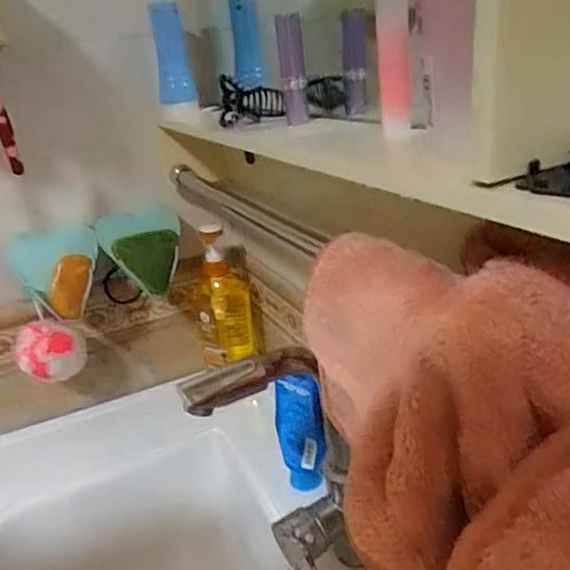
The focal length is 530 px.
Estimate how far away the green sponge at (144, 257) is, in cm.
68.6
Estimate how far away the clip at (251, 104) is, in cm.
46.3
